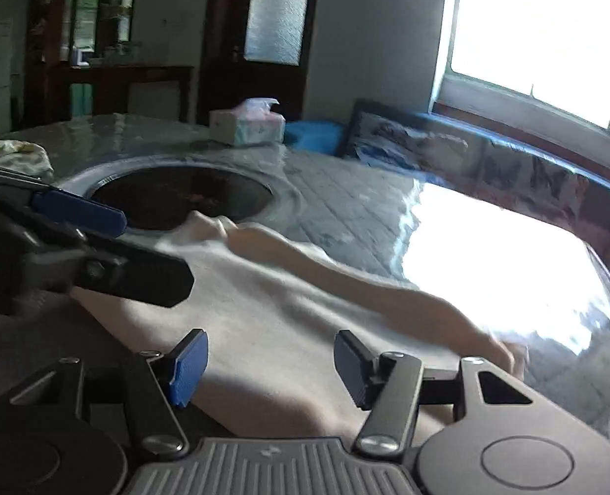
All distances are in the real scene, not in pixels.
line length pixel (232, 39) to pixel (158, 258): 285.3 centimeters
pixel (404, 386) distance from viewpoint: 8.0 centimeters
pixel (232, 39) range from camera: 243.8 centimeters
measured depth of pixel (216, 17): 225.2 centimeters
pixel (327, 118) or pixel (92, 394) farther away: pixel (327, 118)
pixel (158, 258) depth (from camera): 11.7 centimeters
depth at pixel (180, 316): 19.6 centimeters
